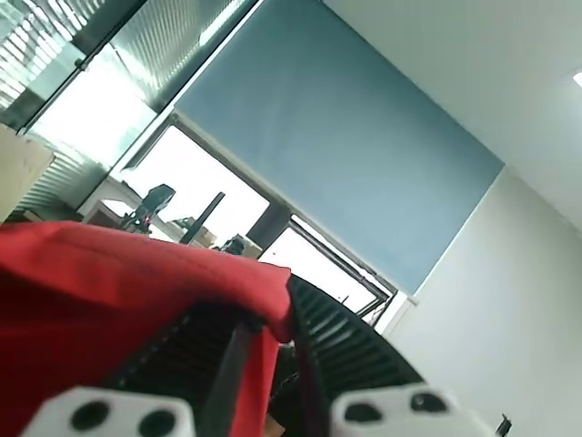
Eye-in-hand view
<question>Is the spot at pixel (536,311) farther from the camera than the spot at pixel (201,380), or is it the other way around?</question>
<answer>the spot at pixel (536,311)</answer>
<question>Is the spot at pixel (118,118) farther from the camera than the spot at pixel (337,94), or is it the other way around?</question>
<answer>the spot at pixel (337,94)</answer>
<question>Is the spot at pixel (417,289) farther from the camera than the spot at pixel (170,77), or is it the other way around?</question>
<answer>the spot at pixel (417,289)</answer>
<question>Checking: how far is the spot at pixel (118,118) from the spot at pixel (337,94)?</question>
<answer>4.2 ft</answer>
<question>What is the distance between the spot at pixel (536,311) and the spot at pixel (170,77), measured point to point?</question>
<answer>9.1 ft</answer>
